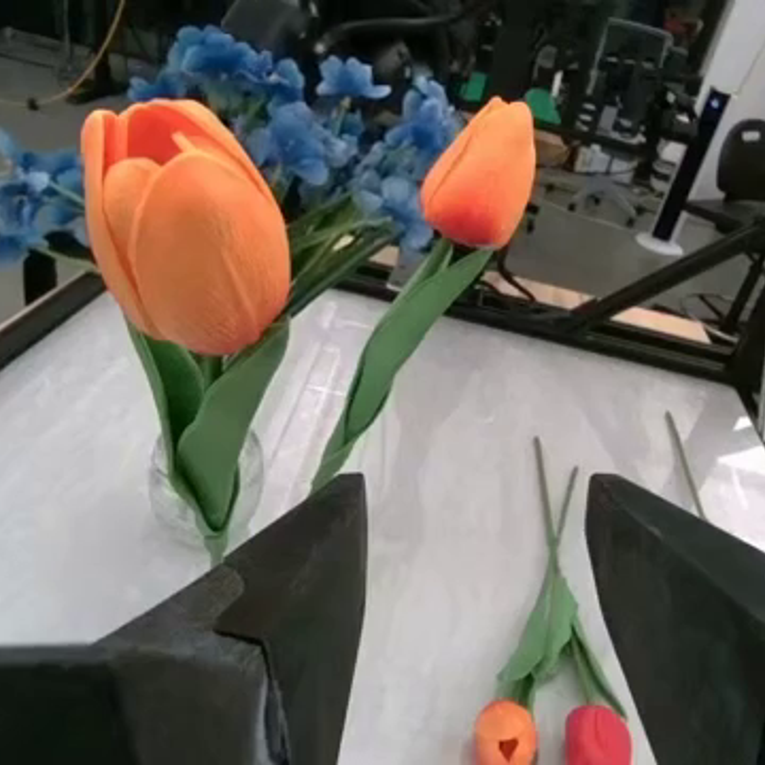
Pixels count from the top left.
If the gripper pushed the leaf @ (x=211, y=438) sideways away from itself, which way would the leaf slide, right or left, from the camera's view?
left
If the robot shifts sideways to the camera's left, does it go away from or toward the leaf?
toward
